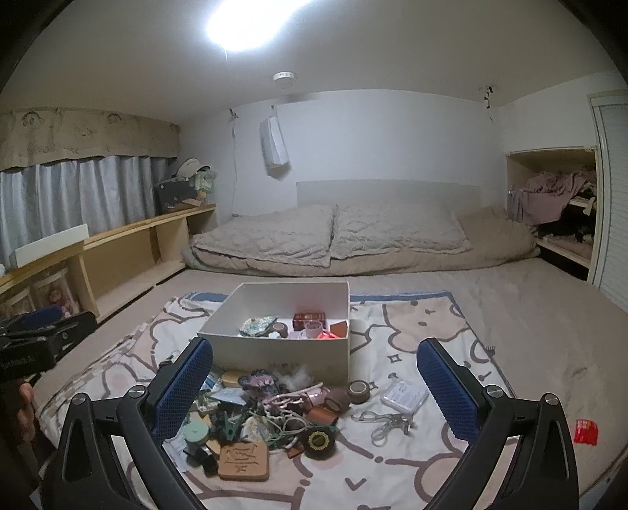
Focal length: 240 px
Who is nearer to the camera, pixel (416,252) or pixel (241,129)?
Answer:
Pixel (416,252) is the nearer one.
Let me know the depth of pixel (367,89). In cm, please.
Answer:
The camera is 111 cm from pixel (367,89).
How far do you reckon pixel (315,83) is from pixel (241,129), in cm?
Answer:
roughly 54 cm
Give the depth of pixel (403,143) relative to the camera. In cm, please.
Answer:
I'd estimate 120 cm.
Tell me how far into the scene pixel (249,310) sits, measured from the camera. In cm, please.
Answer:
70 cm.
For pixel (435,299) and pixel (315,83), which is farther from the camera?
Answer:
pixel (315,83)
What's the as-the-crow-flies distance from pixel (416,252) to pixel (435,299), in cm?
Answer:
About 40 cm apart.
